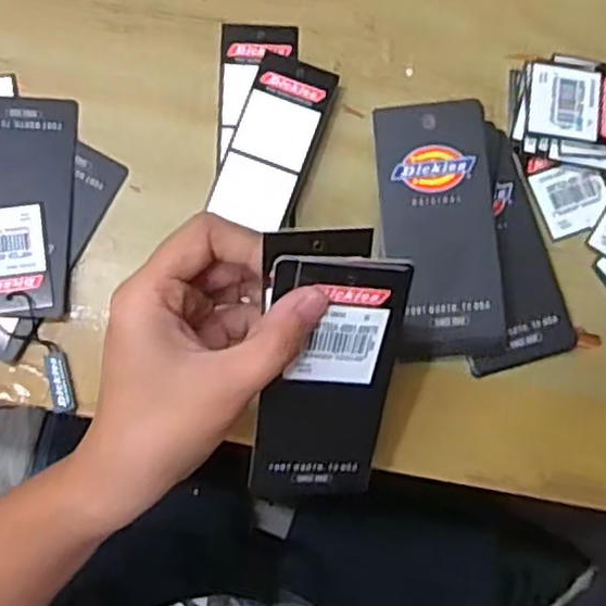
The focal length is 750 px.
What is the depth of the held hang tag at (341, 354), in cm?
28.5
